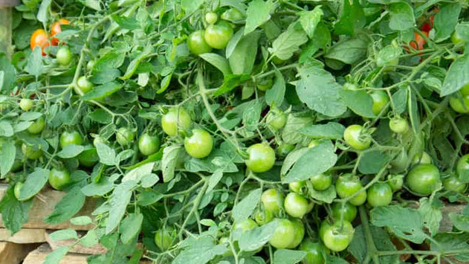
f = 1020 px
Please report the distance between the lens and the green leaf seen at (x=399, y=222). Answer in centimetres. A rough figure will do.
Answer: approximately 118 cm
